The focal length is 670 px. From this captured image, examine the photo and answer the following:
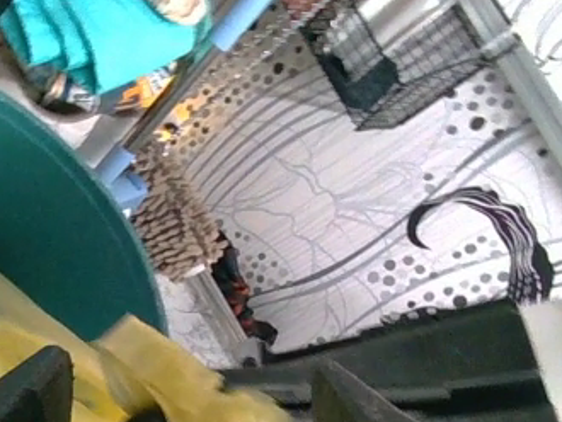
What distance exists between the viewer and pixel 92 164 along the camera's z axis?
0.682 metres

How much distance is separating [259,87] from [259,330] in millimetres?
340

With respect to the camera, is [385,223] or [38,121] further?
[385,223]

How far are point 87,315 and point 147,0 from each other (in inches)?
11.21

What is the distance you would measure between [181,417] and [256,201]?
80.3 centimetres

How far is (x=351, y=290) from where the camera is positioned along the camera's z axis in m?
0.897

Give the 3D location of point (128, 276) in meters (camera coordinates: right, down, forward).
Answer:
(-0.091, 0.039, 0.388)

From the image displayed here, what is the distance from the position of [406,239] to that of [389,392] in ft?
2.289

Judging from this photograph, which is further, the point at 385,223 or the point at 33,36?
the point at 385,223

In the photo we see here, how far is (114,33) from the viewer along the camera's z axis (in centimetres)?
50.9

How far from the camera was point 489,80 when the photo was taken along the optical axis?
2.608 feet

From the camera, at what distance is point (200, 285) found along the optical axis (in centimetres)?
86.6

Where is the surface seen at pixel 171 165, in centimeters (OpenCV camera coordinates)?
(-14.1, -5.7, 84.8)

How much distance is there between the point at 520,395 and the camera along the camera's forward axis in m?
0.179

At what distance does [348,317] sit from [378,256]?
9.6cm

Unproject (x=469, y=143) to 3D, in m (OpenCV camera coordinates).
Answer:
(0.215, -0.075, 0.812)

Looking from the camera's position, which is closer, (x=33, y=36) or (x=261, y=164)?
(x=33, y=36)

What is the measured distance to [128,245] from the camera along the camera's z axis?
0.384 m

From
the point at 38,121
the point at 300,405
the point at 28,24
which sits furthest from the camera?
the point at 28,24

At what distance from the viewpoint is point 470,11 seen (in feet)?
2.516

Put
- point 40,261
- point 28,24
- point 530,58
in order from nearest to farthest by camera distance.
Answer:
point 40,261
point 28,24
point 530,58

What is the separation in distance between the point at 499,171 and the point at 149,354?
0.706 metres

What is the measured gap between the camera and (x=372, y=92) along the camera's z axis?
0.717 metres
